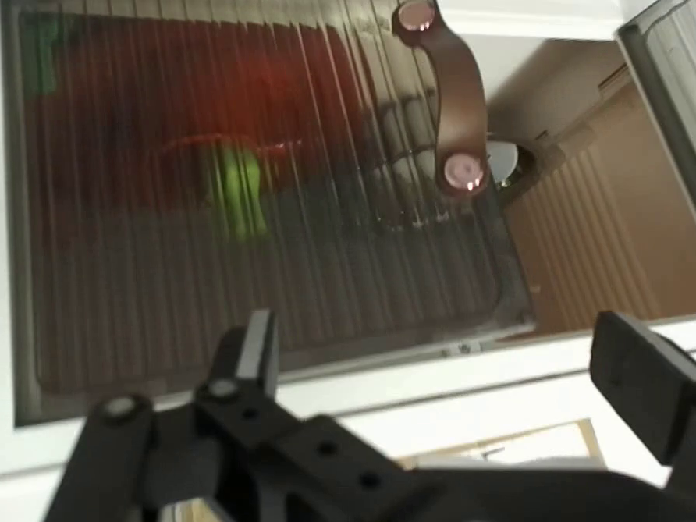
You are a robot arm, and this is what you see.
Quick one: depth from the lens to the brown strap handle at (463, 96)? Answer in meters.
Roughly 0.231 m.
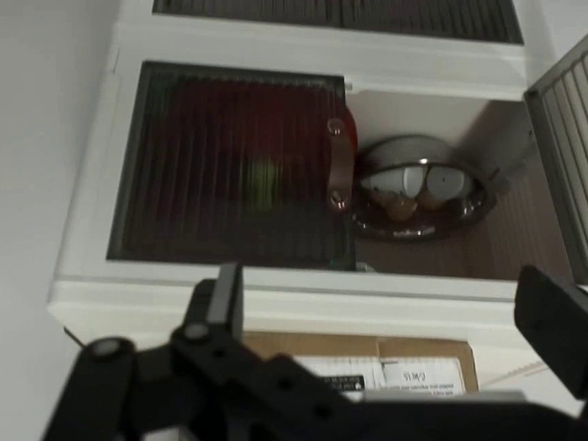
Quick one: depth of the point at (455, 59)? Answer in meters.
Roughly 0.524 m.
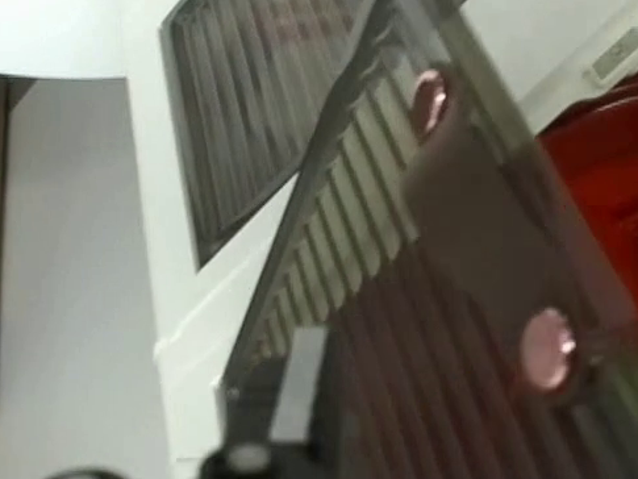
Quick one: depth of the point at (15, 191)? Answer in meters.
Roughly 1.516 m.
